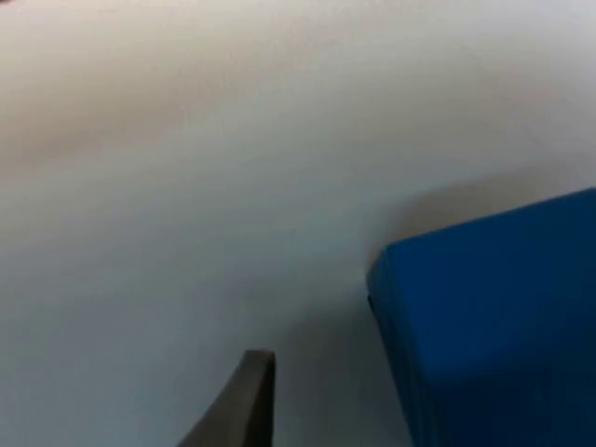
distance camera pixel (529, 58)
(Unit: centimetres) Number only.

18.1

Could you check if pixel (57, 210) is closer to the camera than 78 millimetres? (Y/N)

N

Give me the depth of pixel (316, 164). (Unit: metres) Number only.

0.174

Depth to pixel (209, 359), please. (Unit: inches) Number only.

6.4

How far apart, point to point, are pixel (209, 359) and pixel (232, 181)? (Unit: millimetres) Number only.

54

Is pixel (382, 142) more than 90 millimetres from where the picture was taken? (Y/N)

Y

